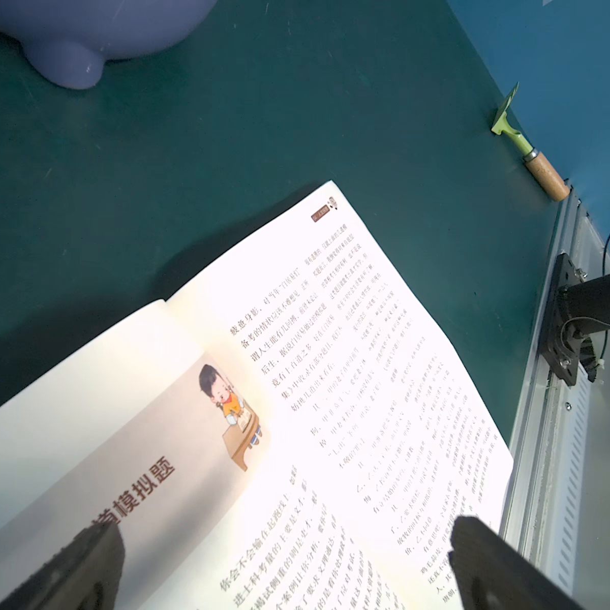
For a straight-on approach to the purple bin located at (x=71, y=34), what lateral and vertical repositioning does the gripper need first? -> 9.5 centimetres left and 12.3 centimetres up should do it.
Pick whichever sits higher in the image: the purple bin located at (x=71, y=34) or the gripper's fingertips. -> In the image, the purple bin located at (x=71, y=34) appears higher than the gripper's fingertips.
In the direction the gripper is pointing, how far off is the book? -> I'd say 7.2 centimetres.
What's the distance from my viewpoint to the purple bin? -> Maybe 14.9 centimetres.
